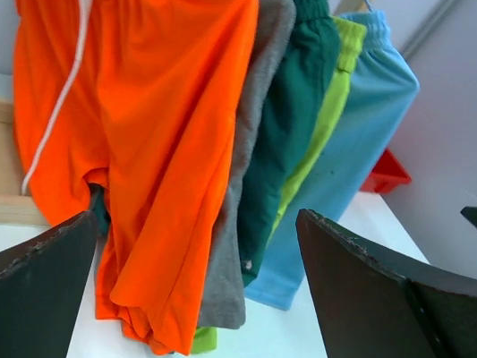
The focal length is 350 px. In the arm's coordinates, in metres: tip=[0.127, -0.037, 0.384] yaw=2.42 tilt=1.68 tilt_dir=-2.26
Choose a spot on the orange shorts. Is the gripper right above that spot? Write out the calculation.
Orange shorts: pixel (144, 120)
Where the gripper would land: below the picture
Offset right in the picture ≈ -0.019 m
Offset up in the picture ≈ 0.194 m
Picture right, in the arm's axes = (cos(yaw), sin(yaw)) = (cos(2.42), sin(2.42)) = (-0.751, 0.661)
Picture up, in the arm's axes = (-sin(yaw), cos(yaw)) = (-0.661, -0.751)
Move = offset right · picture right + offset up · picture up = -0.019 · (-0.751, 0.661) + 0.194 · (-0.661, -0.751) = (-0.114, -0.158) m
Goal = tip + move = (0.127, -0.037) + (-0.114, -0.158) = (0.013, -0.195) m
Distance to move = √((-0.114)² + (-0.158)²) = 0.195 m
Lined up (within 0.02 m)? 0.195 ≥ 0.02, so no
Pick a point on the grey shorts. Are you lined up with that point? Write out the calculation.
Grey shorts: pixel (245, 120)
Where the gripper would land: below the picture
Offset right in the picture ≈ 0.066 m
Offset up in the picture ≈ 0.170 m
Picture right, in the arm's axes = (cos(yaw), sin(yaw)) = (cos(2.42), sin(2.42)) = (-0.751, 0.661)
Picture up, in the arm's axes = (-sin(yaw), cos(yaw)) = (-0.661, -0.751)
Move = offset right · picture right + offset up · picture up = 0.066 · (-0.751, 0.661) + 0.170 · (-0.661, -0.751) = (-0.162, -0.084) m
Goal = tip + move = (0.127, -0.037) + (-0.162, -0.084) = (-0.035, -0.121) m
Distance to move = √((-0.162)² + (-0.084)²) = 0.182 m
Lined up (within 0.02 m)? 0.182 ≥ 0.02, so no
